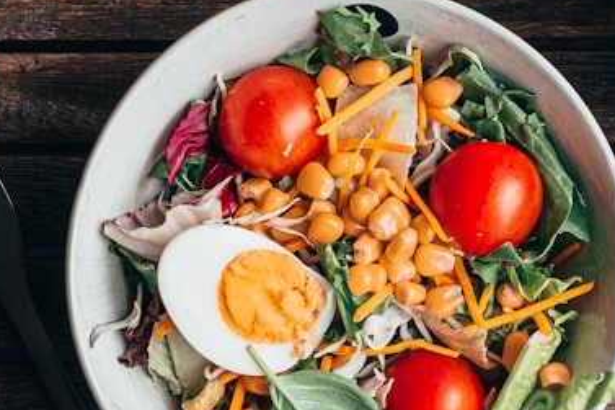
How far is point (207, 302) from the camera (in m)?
0.704
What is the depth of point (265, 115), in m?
0.716
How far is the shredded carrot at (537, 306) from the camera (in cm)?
71.0
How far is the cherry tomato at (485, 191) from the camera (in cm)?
71.0
